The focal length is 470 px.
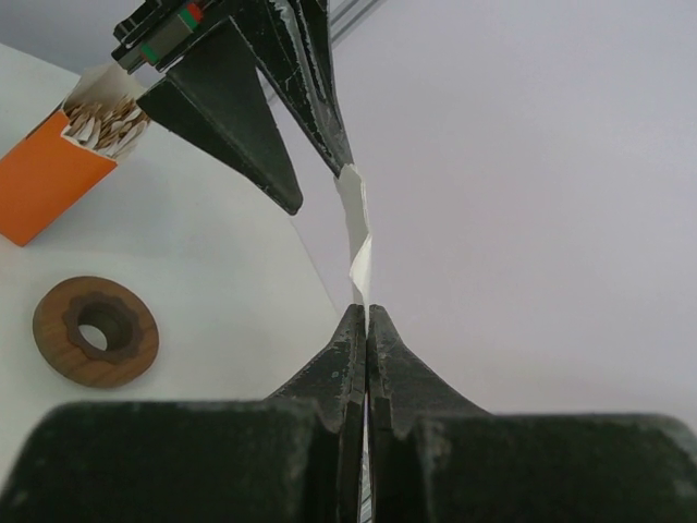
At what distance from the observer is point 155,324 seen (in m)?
0.44

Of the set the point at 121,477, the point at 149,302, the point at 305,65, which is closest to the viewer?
the point at 121,477

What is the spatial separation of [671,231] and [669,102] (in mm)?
159

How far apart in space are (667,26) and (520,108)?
0.19 m

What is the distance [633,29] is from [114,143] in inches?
24.36

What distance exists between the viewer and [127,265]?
0.49m

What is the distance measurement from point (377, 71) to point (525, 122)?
0.854ft

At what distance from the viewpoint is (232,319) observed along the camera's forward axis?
570mm

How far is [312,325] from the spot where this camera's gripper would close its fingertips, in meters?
0.56

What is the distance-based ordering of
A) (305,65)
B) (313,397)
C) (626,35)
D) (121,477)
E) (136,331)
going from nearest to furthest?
(121,477)
(313,397)
(305,65)
(136,331)
(626,35)

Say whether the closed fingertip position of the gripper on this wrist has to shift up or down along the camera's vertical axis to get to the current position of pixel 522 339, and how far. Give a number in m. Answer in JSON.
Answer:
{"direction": "down", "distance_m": 0.089}

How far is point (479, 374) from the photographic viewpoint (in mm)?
655

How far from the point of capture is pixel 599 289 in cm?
58.3

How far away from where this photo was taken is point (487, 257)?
0.66 meters

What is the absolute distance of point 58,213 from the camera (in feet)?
1.28

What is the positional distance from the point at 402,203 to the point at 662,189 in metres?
0.35

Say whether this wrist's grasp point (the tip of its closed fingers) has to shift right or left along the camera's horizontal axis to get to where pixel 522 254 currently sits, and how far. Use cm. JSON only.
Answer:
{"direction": "right", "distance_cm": 23.3}

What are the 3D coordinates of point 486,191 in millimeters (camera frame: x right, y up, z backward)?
(198, 101, -663)

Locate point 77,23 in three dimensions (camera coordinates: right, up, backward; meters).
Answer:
(-0.349, 0.308, -0.619)

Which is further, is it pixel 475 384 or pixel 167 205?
pixel 475 384

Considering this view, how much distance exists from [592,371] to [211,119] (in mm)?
571

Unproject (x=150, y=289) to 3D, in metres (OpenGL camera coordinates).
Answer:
(-0.205, -0.029, -0.498)

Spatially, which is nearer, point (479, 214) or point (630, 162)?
point (630, 162)

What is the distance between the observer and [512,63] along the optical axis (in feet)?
2.14

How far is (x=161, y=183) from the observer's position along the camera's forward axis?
611 mm

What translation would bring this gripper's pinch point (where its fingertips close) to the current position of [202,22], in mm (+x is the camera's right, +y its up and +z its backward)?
(-60, 105, -26)

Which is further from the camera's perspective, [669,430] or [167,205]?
[167,205]
